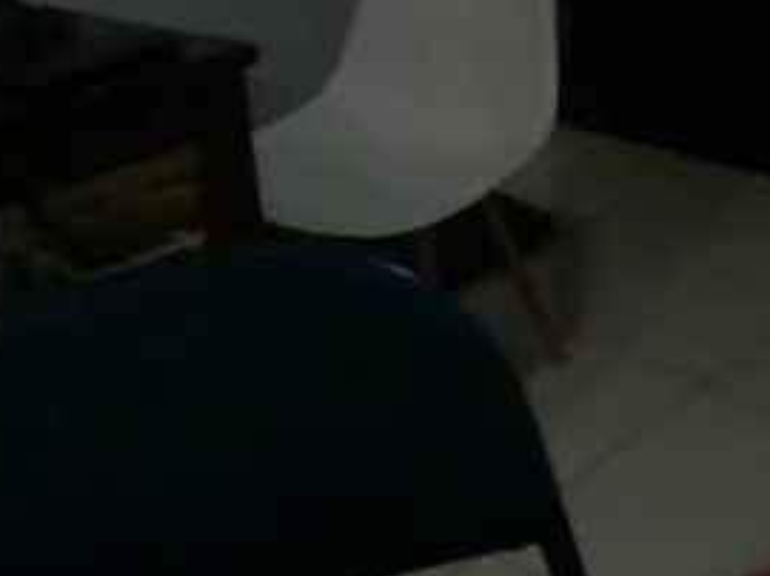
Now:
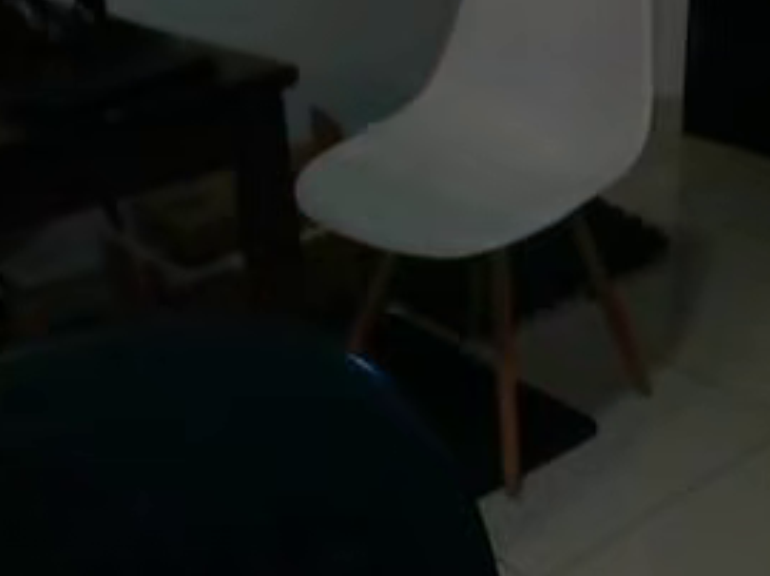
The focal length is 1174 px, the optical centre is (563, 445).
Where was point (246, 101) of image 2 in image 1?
[210, 78]
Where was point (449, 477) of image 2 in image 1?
[508, 385]
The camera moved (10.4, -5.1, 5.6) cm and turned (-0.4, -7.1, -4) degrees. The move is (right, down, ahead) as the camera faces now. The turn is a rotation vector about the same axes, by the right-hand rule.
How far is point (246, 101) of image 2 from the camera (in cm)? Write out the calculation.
In image 1: (210, 78)
Lens distortion: small
Corrected for the turn = (210, 78) rotated by (0.4, 7.1, 4) degrees = (389, 61)
Disparity in x = 389 - 246 = 143 px
Pixels from centre = 389 - 563 = -174 px
Depth = (focal length * move right - pixels from centre * move ahead) / disparity = (1174 * 10.4 - (-174) * 5.6) / 143 = (12209.6 - (-974.4)) / 143 = 13184 / 143 = 92.2 cm
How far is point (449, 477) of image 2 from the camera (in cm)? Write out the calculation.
In image 1: (508, 385)
Lens distortion: small
Corrected for the turn = (508, 385) rotated by (0.4, 7.1, 4) degrees = (658, 378)
Disparity in x = 658 - 449 = 209 px
Pixels from centre = 658 - 563 = 95 px
Depth = (focal length * move right - pixels from centre * move ahead) / disparity = (1174 * 10.4 - 95 * 5.6) / 209 = (12209.6 - 532) / 209 = 11677.6 / 209 = 55.9 cm
